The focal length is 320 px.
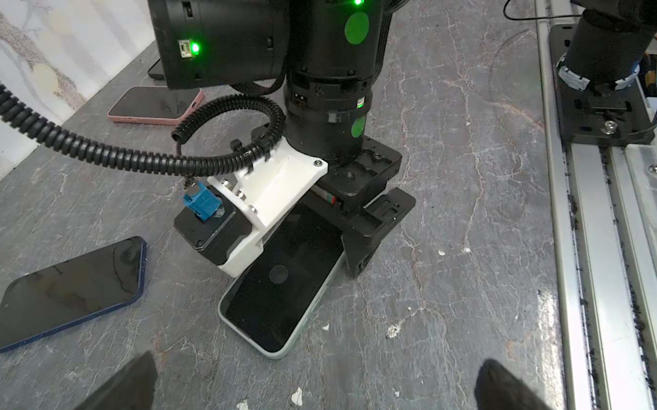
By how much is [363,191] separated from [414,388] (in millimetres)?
133

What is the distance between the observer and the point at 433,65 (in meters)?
0.436

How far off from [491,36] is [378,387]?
0.450m

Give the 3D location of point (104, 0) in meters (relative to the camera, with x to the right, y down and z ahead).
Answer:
(-0.444, -0.378, 0.597)

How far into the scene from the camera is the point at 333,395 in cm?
23.9

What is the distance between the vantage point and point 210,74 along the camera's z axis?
0.495ft

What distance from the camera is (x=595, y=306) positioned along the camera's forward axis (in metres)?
0.244

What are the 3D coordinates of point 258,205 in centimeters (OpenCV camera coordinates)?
(-4.3, 0.0, 19.5)

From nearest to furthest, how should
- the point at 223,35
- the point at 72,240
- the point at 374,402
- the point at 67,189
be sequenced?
the point at 223,35, the point at 374,402, the point at 72,240, the point at 67,189

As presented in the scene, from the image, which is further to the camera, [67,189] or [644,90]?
[67,189]

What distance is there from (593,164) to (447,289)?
0.609ft

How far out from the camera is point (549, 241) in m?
0.276

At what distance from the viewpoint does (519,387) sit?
82 mm

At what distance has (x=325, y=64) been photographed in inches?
6.65

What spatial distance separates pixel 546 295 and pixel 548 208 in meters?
0.078

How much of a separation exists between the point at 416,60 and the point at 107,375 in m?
0.482

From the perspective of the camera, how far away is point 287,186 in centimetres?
20.3

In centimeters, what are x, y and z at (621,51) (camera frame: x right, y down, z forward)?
(27.5, -13.6, 30.8)

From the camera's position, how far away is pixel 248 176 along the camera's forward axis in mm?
201

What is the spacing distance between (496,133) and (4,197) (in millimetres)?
644

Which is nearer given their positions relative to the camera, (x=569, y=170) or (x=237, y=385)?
(x=237, y=385)

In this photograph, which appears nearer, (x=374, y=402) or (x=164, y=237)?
(x=374, y=402)

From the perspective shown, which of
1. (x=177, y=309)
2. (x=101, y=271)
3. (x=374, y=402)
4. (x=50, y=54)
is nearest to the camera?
(x=374, y=402)
